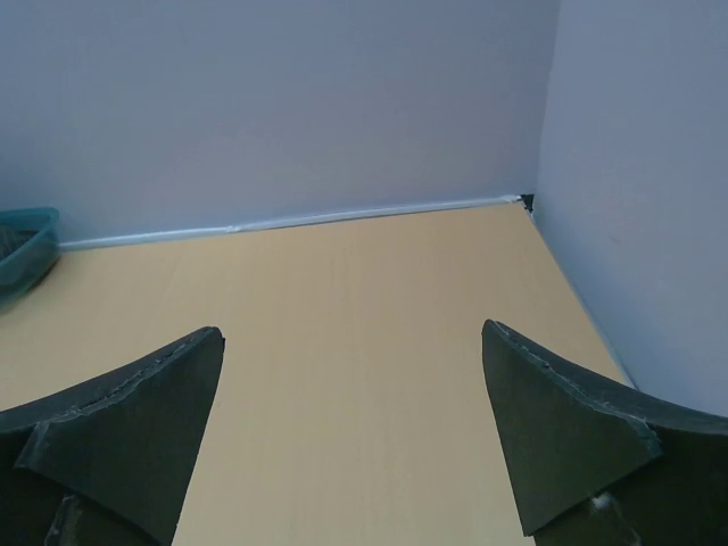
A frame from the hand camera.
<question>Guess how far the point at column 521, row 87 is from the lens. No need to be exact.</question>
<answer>Approximately 69 cm</answer>
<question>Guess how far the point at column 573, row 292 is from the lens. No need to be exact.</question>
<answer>Approximately 60 cm</answer>
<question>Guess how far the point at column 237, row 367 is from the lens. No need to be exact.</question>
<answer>Approximately 56 cm</answer>
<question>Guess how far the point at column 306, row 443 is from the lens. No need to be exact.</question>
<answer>Approximately 47 cm</answer>
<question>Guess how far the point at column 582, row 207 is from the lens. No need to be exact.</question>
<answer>Approximately 62 cm</answer>
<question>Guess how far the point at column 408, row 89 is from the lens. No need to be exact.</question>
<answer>Approximately 69 cm</answer>
